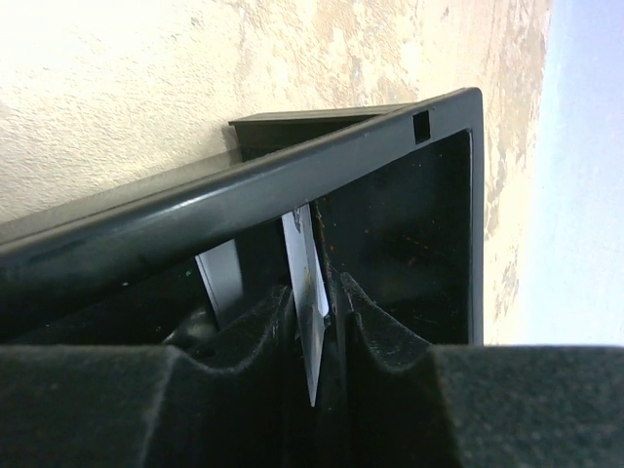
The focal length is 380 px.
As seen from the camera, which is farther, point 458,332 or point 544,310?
point 544,310

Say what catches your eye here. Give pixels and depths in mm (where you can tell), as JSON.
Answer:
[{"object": "thin credit card", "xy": [304, 255]}, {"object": "tray", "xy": [341, 144], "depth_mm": 72}]

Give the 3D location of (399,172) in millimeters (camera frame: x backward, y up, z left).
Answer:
(-135, 24, -28)

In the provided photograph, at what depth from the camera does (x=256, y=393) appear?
0.07 m

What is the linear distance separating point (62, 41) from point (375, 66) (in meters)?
0.14

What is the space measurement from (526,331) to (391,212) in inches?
15.02

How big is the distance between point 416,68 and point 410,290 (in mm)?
132

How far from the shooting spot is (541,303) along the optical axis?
0.42 m

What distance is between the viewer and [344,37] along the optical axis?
0.17 m

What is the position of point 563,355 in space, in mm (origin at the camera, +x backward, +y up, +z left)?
(-33, -10, -22)

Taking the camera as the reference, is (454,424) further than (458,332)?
No

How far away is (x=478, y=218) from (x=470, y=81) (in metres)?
0.17

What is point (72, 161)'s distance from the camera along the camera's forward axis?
110 millimetres

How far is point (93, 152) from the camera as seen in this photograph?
0.370ft

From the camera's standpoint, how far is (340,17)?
17.0cm

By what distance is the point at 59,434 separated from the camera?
3.0 centimetres

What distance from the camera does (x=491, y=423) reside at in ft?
0.10
